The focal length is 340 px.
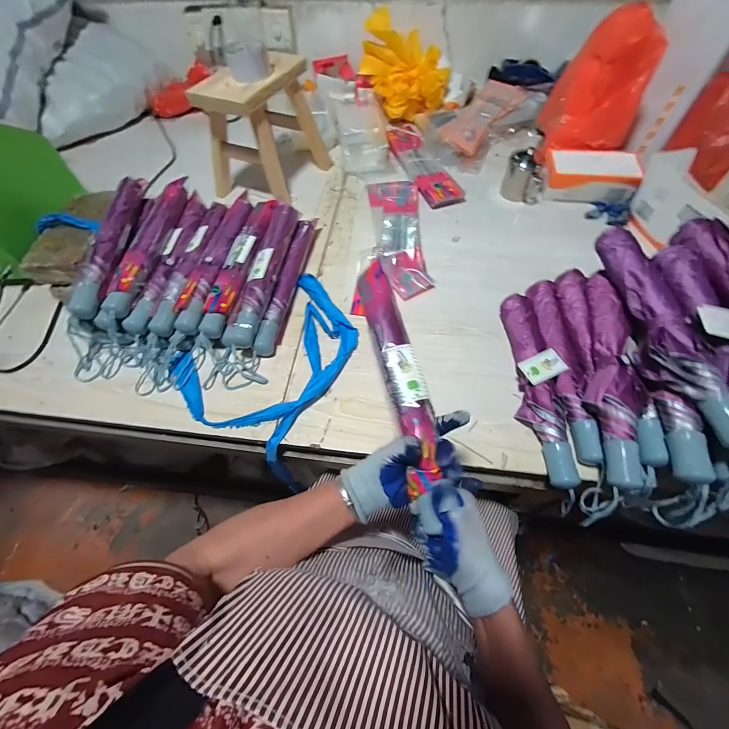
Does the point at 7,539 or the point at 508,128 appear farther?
the point at 7,539

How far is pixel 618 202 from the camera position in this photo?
30.22 inches

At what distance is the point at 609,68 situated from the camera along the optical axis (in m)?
0.698

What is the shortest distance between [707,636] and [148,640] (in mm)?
1439

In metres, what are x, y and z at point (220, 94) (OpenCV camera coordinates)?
(-0.277, -0.519, 0.644)

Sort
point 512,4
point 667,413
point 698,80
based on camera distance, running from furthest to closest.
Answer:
point 512,4 → point 698,80 → point 667,413

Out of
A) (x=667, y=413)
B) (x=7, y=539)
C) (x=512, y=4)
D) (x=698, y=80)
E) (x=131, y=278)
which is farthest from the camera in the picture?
(x=7, y=539)

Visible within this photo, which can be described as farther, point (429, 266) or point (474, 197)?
point (474, 197)

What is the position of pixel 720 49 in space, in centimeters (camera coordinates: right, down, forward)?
(68.7, -60.9, 64.8)

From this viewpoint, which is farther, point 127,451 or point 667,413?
point 127,451

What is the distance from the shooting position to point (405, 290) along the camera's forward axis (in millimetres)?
668

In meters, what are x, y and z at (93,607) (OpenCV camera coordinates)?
(-0.180, 0.161, 0.222)

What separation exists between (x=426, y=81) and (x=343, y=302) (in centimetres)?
71.5

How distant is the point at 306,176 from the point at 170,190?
342mm

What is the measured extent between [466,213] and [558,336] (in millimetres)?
384

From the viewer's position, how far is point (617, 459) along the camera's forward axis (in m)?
0.434

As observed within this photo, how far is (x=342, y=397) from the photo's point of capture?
56.3cm

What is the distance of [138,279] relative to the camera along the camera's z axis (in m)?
0.586

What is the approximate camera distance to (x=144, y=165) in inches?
39.65

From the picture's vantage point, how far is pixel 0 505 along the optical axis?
1.205 meters

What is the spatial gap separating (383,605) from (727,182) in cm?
104.7

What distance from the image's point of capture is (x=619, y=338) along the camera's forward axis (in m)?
0.486

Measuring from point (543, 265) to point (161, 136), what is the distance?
1.146 m
